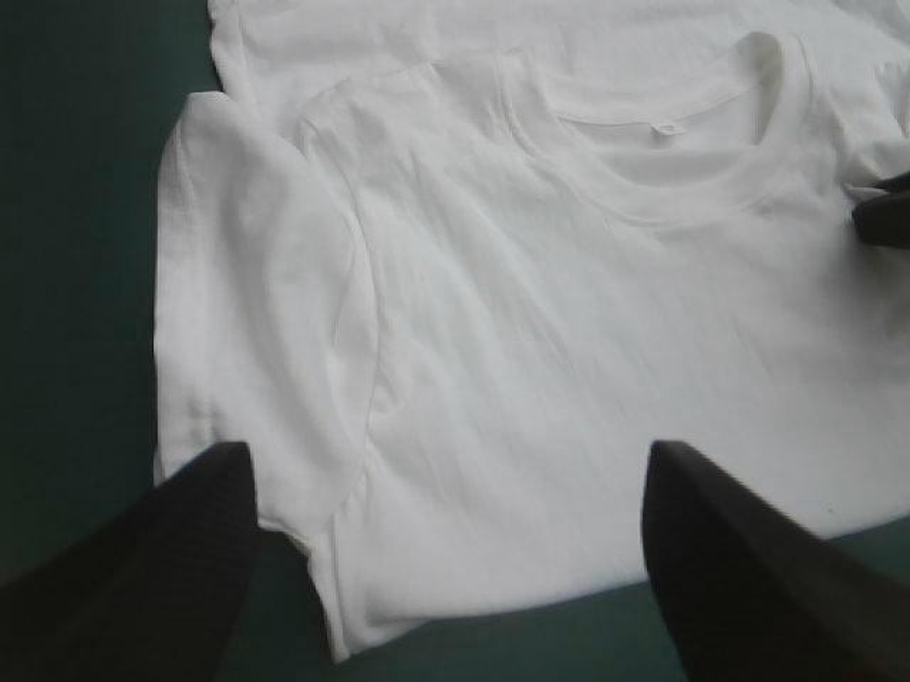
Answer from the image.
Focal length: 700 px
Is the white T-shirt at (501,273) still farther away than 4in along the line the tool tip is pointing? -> Yes
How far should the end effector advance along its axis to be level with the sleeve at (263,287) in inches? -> 7.0
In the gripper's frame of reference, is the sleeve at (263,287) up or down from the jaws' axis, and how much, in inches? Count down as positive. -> 1.0
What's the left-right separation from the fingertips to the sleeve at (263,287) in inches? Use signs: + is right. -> -3.1
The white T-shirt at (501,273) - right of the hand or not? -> Yes
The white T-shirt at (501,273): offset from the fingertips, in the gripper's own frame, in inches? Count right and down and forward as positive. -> 1.0, 1.3, 8.6
